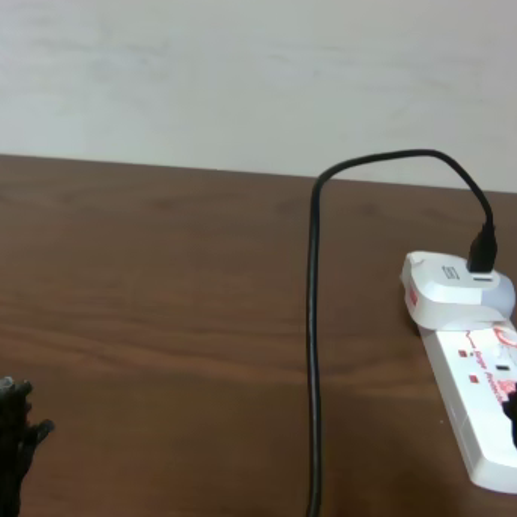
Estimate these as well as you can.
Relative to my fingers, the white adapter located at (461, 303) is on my right.
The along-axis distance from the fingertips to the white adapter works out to 0.213m.
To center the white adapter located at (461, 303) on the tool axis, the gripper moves 0.134m to the right and 0.103m down.
